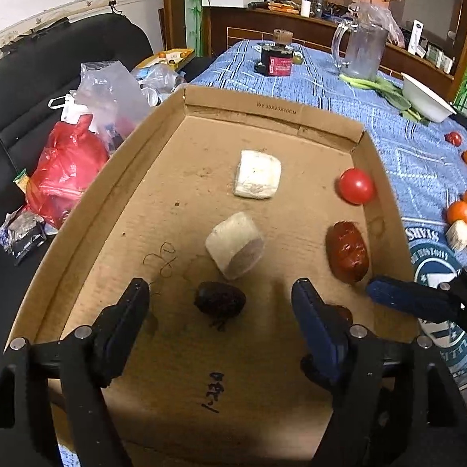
**If you tore the picture into two strips with a vertical tear separating the beige chunk at pixel (234, 246) from the tomato at pixel (355, 186), which strip would the beige chunk at pixel (234, 246) be on, the left or right strip?**
Left.

**Reading the picture like a line of English text, which of the white chunk at pixel (256, 174) or the larger red date at pixel (347, 251) would you reach first?**
The white chunk.

**To grab the dark dried date at pixel (220, 298) from the side while staying clear of the larger red date at pixel (347, 251), approach from its left or right side, camera's view?**
Left.

**Suppose the jar at pixel (278, 61) were placed in the white chunk at pixel (256, 174)'s spot. Would it appear smaller in the camera image than it does now?**
No.

